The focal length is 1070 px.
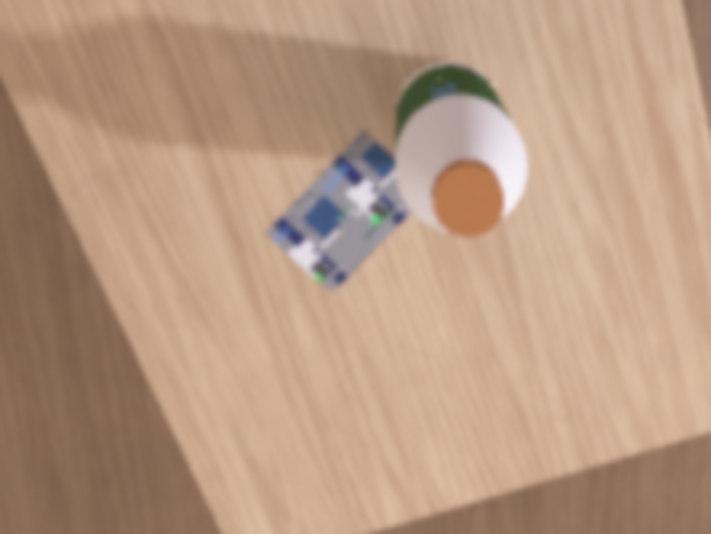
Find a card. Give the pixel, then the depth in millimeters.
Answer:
[342, 213], 645 millimeters

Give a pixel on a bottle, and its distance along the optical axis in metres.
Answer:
[458,149], 0.466 metres

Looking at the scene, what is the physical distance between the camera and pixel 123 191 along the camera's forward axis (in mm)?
647

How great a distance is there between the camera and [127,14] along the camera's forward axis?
61.6 cm

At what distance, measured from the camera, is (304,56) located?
61.9 cm

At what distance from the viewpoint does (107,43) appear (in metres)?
0.621
